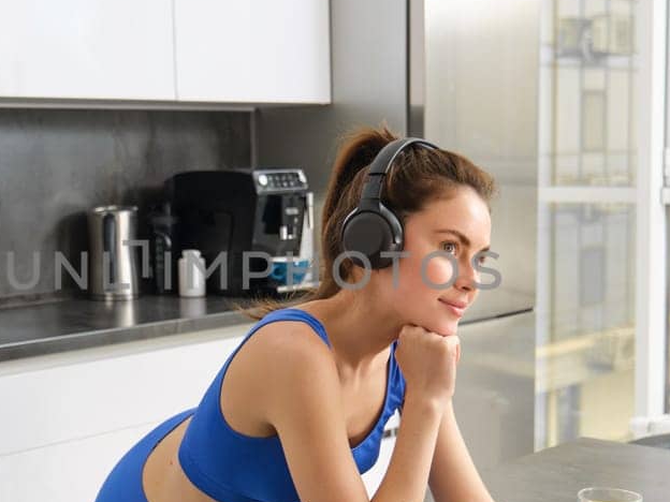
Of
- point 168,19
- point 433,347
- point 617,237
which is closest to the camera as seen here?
point 433,347

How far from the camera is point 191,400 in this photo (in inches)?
109

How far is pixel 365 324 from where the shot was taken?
144 centimetres

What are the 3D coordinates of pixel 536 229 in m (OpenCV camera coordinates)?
(0.59, -0.06, 3.64)

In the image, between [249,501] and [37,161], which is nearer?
[249,501]

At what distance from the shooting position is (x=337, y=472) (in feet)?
4.29

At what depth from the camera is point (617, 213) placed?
3.79 meters

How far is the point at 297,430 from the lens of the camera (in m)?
1.33

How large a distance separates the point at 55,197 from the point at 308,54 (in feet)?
2.66

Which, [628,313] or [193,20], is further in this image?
[628,313]

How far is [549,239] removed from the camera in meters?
3.82

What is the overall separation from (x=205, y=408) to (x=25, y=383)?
1038mm

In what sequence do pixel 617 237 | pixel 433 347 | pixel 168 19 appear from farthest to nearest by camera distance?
pixel 617 237, pixel 168 19, pixel 433 347

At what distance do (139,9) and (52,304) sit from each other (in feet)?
2.60

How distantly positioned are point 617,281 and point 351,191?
252 cm

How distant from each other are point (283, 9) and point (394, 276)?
2072 mm

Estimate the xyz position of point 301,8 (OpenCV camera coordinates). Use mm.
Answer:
(-95, -672, 3353)

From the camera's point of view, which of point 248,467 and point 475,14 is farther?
point 475,14

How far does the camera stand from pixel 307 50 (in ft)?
11.1

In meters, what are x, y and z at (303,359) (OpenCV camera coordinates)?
(-0.04, 0.12, 1.35)

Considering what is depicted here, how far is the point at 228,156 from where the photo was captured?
11.9 ft

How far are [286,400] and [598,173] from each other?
263 centimetres

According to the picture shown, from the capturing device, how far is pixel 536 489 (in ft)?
5.25
